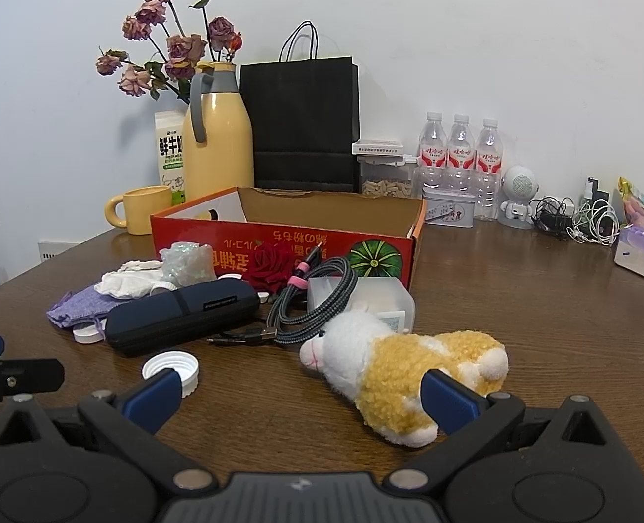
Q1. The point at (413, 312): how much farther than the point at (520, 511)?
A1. Roughly 246 millimetres.

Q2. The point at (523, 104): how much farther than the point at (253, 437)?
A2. Roughly 491 millimetres.

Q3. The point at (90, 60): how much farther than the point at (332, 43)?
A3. Roughly 118 millimetres.

